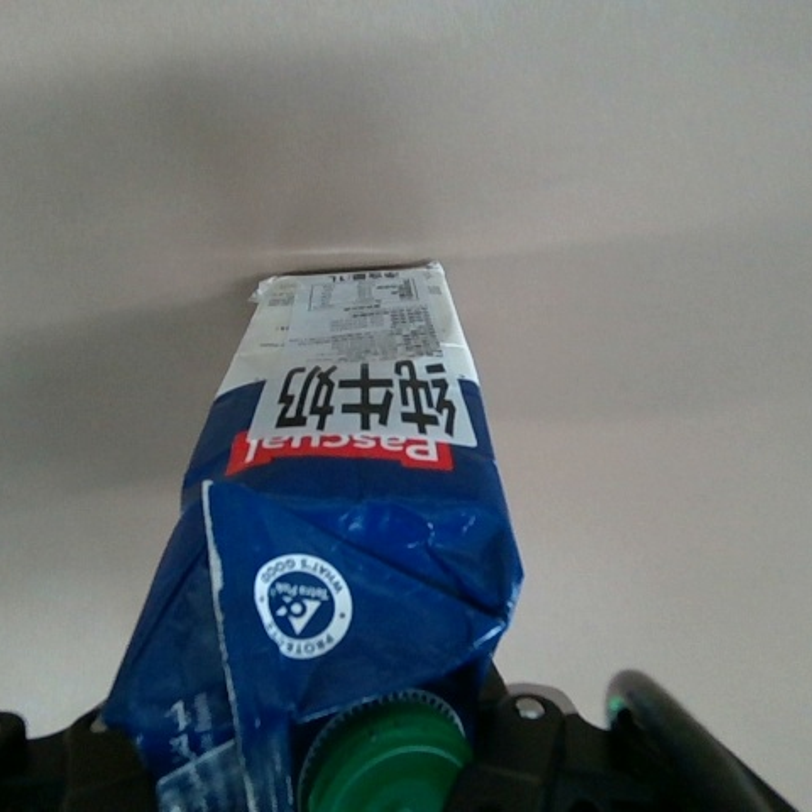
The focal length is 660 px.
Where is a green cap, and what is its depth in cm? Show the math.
Location: (391, 753)
Opposite edges: (310, 751), (471, 751)
Apparent size = 471 − 310 = 161 px
Physical size ≈ 2.4 cm
Distance from the camera = focal length × physical size ÷ apparent size = 660 × 2.4 ÷ 161 = 9.8 cm
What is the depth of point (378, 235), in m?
0.269
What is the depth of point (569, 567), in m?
0.379
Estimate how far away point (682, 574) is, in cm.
39.0
